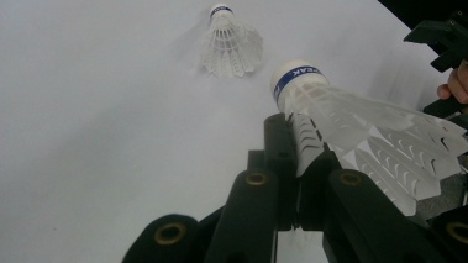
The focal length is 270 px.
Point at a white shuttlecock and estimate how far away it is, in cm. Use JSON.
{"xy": [231, 53], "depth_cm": 29.0}
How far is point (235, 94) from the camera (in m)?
0.273
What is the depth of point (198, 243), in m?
0.058
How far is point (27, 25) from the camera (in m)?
0.224
